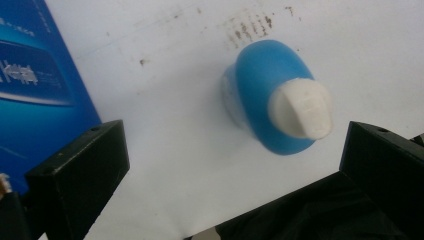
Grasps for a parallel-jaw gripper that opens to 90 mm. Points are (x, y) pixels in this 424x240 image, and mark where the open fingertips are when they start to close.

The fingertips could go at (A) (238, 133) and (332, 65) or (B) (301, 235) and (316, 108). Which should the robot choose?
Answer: A

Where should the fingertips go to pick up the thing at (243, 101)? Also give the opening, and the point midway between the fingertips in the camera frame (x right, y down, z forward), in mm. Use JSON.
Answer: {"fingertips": [[266, 160], [313, 40]], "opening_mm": 81, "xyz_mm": [49, -12, 138]}

